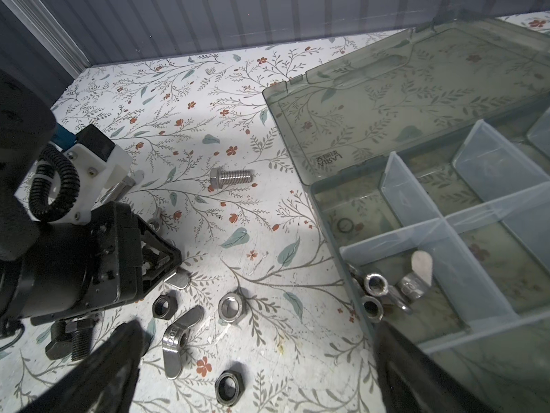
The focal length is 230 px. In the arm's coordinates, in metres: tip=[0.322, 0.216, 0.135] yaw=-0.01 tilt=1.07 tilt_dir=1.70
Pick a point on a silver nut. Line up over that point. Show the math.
Silver nut: at (232, 307)
Going straight down, the gripper lands at: (292, 350)
Error right in the image ~ -0.053 m
Error up in the image ~ 0.033 m
Image right, in the arm's axes = (cos(yaw), sin(yaw)) = (cos(-0.01), sin(-0.01)) = (1.000, -0.010)
Image up, in the arm's axes = (-sin(yaw), cos(yaw)) = (0.010, 1.000)
Move = error right * image right + error up * image up = -0.053 * (1.000, -0.010) + 0.033 * (0.010, 1.000) = (-0.053, 0.034) m
Goal = tip + move = (0.322, 0.216) + (-0.053, 0.034) = (0.269, 0.250) m
Length of the move = sqrt((-0.053)**2 + 0.034**2) = 0.063 m
Lined up already (within 0.02 m)? 0.063 >= 0.02, so no
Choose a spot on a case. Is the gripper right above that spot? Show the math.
Case: at (411, 200)
Going straight down, the gripper lands at: (292, 350)
Error right in the image ~ 0.111 m
Error up in the image ~ 0.092 m
Image right, in the arm's axes = (cos(yaw), sin(yaw)) = (cos(-0.01), sin(-0.01)) = (1.000, -0.010)
Image up, in the arm's axes = (-sin(yaw), cos(yaw)) = (0.010, 1.000)
Move = error right * image right + error up * image up = 0.111 * (1.000, -0.010) + 0.092 * (0.010, 1.000) = (0.112, 0.091) m
Goal = tip + move = (0.322, 0.216) + (0.112, 0.091) = (0.434, 0.307) m
Length of the move = sqrt(0.112**2 + 0.091**2) = 0.144 m
Lined up (within 0.02 m)? 0.144 >= 0.02, so no
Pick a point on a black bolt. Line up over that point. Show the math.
Black bolt: at (66, 340)
Going straight down, the gripper lands at: (292, 350)
Error right in the image ~ -0.225 m
Error up in the image ~ 0.012 m
Image right, in the arm's axes = (cos(yaw), sin(yaw)) = (cos(-0.01), sin(-0.01)) = (1.000, -0.010)
Image up, in the arm's axes = (-sin(yaw), cos(yaw)) = (0.010, 1.000)
Move = error right * image right + error up * image up = -0.225 * (1.000, -0.010) + 0.012 * (0.010, 1.000) = (-0.225, 0.014) m
Goal = tip + move = (0.322, 0.216) + (-0.225, 0.014) = (0.097, 0.230) m
Length of the move = sqrt((-0.225)**2 + 0.014**2) = 0.225 m
Lined up already (within 0.02 m)? 0.225 >= 0.02, so no
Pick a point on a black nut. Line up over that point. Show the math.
Black nut: at (164, 305)
Going straight down, the gripper lands at: (292, 350)
Error right in the image ~ -0.130 m
Error up in the image ~ 0.041 m
Image right, in the arm's axes = (cos(yaw), sin(yaw)) = (cos(-0.01), sin(-0.01)) = (1.000, -0.010)
Image up, in the arm's axes = (-sin(yaw), cos(yaw)) = (0.010, 1.000)
Move = error right * image right + error up * image up = -0.130 * (1.000, -0.010) + 0.041 * (0.010, 1.000) = (-0.130, 0.042) m
Goal = tip + move = (0.322, 0.216) + (-0.130, 0.042) = (0.192, 0.258) m
Length of the move = sqrt((-0.130)**2 + 0.042**2) = 0.137 m
Lined up already (within 0.02 m)? 0.137 >= 0.02, so no
